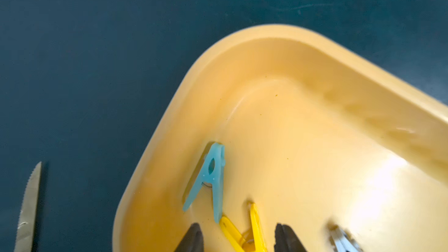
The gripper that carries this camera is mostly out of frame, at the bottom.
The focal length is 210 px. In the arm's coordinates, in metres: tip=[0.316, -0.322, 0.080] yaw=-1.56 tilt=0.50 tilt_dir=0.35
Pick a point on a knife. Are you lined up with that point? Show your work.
Knife: pixel (25, 232)
Going straight down, the gripper lands at: (257, 192)
Error right in the picture ≈ -0.229 m
Error up in the picture ≈ -0.050 m
Picture right, in the arm's axes = (cos(yaw), sin(yaw)) = (cos(-1.56), sin(-1.56)) = (0.011, -1.000)
Picture up, in the arm's axes = (-sin(yaw), cos(yaw)) = (1.000, 0.011)
Move = error right × picture right + error up × picture up = -0.229 × (0.011, -1.000) + (-0.050) × (1.000, 0.011) = (-0.053, 0.228) m
Target = tip + move = (0.316, -0.322) + (-0.053, 0.228) = (0.263, -0.094) m
Distance to move = √((-0.053)² + 0.228²) = 0.234 m
Lined up (within 0.02 m)? 0.234 ≥ 0.02, so no
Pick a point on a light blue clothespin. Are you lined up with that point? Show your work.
Light blue clothespin: pixel (210, 175)
Going straight down, the gripper lands at: (257, 192)
Error right in the picture ≈ -0.034 m
Error up in the picture ≈ 0.012 m
Picture right, in the arm's axes = (cos(yaw), sin(yaw)) = (cos(-1.56), sin(-1.56)) = (0.011, -1.000)
Picture up, in the arm's axes = (-sin(yaw), cos(yaw)) = (1.000, 0.011)
Move = error right × picture right + error up × picture up = -0.034 × (0.011, -1.000) + 0.012 × (1.000, 0.011) = (0.012, 0.034) m
Target = tip + move = (0.316, -0.322) + (0.012, 0.034) = (0.328, -0.288) m
Distance to move = √(0.012² + 0.034²) = 0.036 m
Lined up (within 0.02 m)? 0.036 ≥ 0.02, so no
